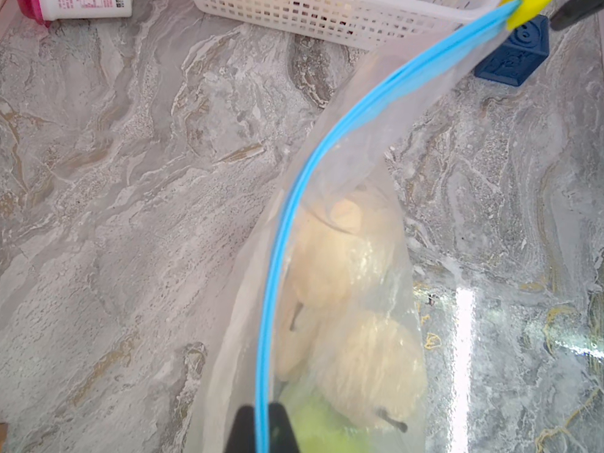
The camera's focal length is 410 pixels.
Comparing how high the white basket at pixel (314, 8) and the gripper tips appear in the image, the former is higher.
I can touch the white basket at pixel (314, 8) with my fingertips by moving 5.6 centimetres to the right, 5.2 centimetres up and 40.5 centimetres forward.
